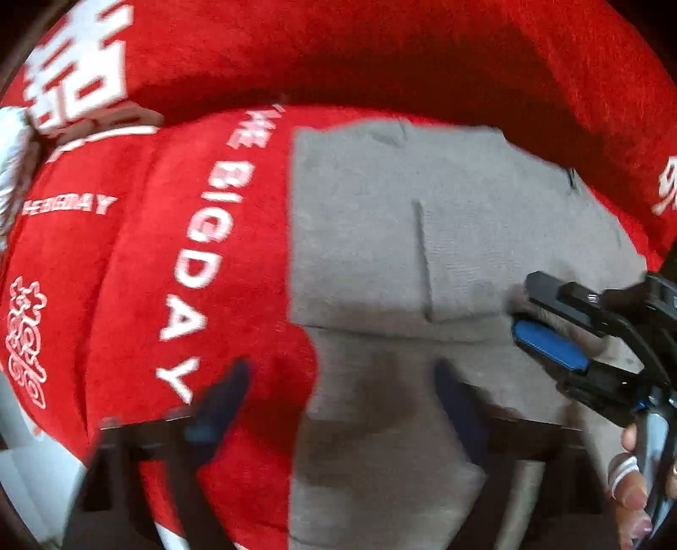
dist the surface at (364, 190) to the surface at (152, 183)	223 mm
viewer distance to the grey garment located at (423, 237)	159 mm
